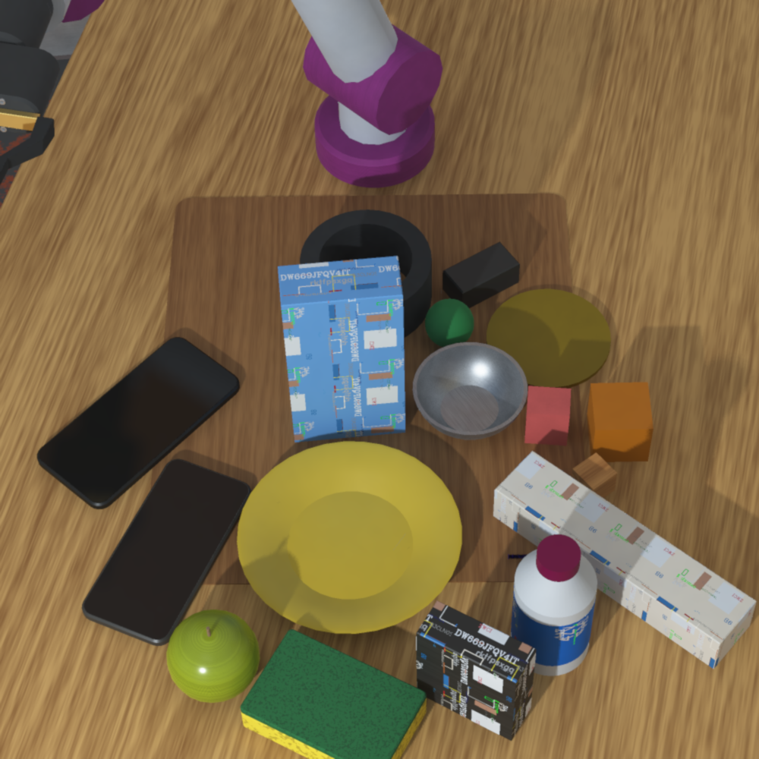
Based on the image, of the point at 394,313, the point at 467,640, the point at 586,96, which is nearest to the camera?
the point at 467,640

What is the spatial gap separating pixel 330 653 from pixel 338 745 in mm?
72

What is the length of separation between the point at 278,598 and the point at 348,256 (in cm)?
33.4

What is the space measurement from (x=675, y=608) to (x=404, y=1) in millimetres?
704

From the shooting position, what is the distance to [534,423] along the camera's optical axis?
145.4cm

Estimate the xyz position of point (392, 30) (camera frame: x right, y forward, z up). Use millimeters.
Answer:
(11, 1541, 285)

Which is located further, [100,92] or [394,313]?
[100,92]

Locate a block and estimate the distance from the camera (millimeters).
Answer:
[481, 275], 1544 millimeters

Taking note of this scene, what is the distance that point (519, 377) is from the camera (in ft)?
4.851

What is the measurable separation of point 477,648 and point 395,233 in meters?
0.412

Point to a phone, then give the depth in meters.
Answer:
(137, 422), 1.486 meters

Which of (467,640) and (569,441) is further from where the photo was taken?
(569,441)

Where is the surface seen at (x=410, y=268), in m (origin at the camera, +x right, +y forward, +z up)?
(0.025, 1.557, 0.092)

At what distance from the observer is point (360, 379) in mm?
1421

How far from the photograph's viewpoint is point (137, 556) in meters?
1.413

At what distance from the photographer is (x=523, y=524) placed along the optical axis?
1.411 meters

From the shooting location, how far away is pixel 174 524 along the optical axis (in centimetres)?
142.9

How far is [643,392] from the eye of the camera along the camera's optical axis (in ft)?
4.758

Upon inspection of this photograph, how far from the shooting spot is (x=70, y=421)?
59.03 inches
